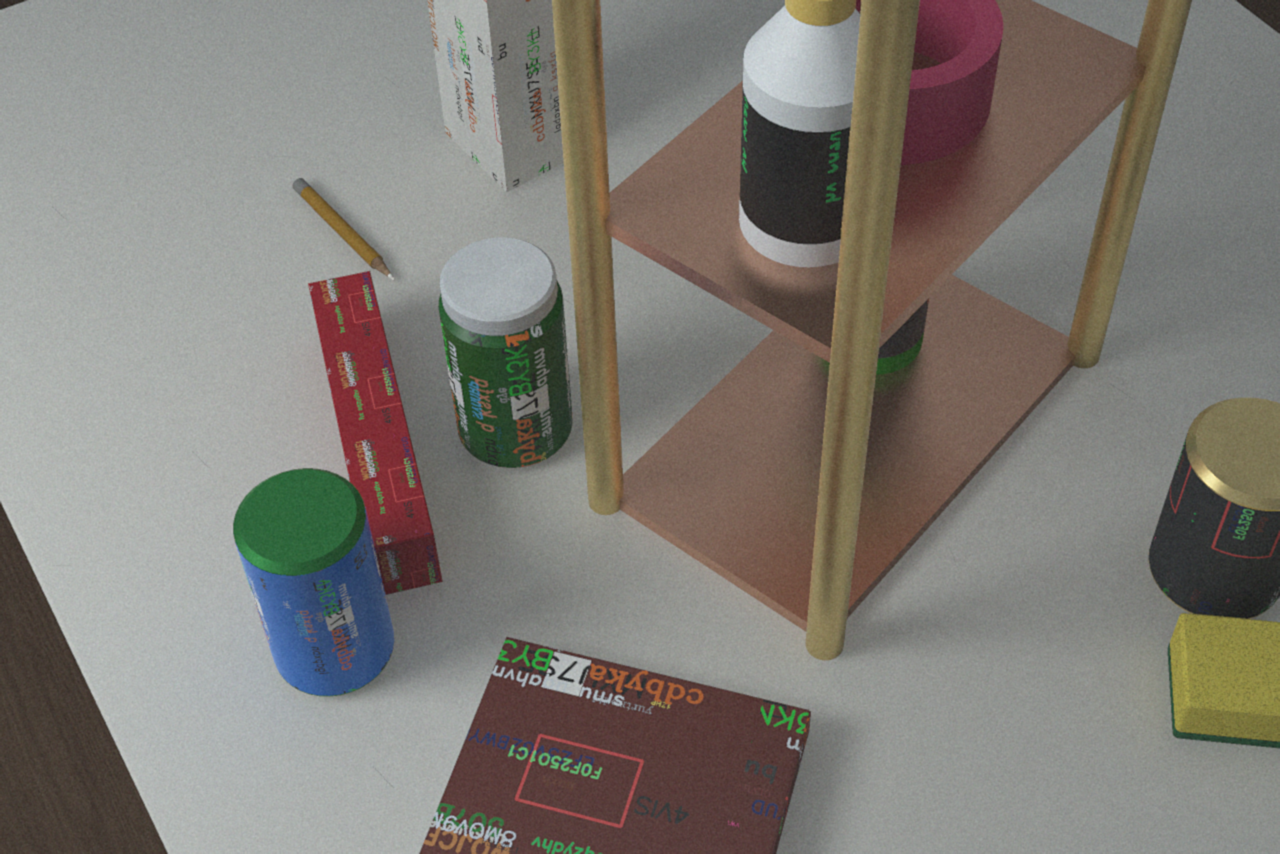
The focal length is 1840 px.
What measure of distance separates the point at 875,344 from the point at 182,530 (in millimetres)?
458

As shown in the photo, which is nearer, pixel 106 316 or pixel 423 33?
pixel 106 316

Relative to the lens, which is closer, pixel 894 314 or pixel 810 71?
pixel 810 71

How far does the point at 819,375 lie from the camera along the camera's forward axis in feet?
3.646

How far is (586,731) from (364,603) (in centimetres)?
13.1

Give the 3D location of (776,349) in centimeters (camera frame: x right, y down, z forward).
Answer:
(8.4, -4.7, 112.5)

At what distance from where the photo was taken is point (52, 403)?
1123mm

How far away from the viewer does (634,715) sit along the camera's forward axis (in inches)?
37.46

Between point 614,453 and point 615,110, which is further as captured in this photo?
point 615,110

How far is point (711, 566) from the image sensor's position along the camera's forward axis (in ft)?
3.385

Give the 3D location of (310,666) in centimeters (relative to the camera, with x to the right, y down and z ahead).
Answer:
(-17.2, 12.5, 96.0)

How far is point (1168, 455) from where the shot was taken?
1.079 m

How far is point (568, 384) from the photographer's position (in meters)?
1.064

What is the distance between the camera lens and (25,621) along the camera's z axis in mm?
1900

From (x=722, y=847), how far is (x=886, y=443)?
282 mm

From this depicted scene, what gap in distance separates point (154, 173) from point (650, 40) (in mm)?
363

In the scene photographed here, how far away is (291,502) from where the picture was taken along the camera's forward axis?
3.011ft
